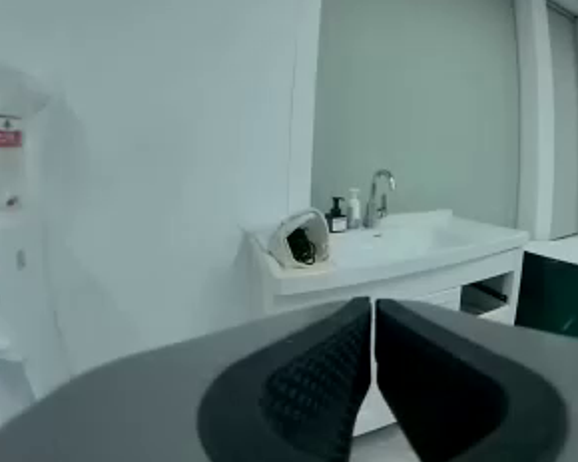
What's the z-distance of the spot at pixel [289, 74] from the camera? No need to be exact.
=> About 116 cm.
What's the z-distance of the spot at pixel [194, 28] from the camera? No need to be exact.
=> About 105 cm.
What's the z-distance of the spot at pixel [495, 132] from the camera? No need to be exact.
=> About 160 cm.
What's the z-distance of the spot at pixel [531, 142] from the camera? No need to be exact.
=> About 160 cm.
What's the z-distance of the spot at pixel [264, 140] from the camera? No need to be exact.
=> About 120 cm.
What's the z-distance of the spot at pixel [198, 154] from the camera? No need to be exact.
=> About 118 cm.
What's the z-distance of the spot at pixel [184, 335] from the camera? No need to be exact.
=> About 133 cm.
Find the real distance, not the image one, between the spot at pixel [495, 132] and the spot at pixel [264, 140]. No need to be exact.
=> About 155 cm.
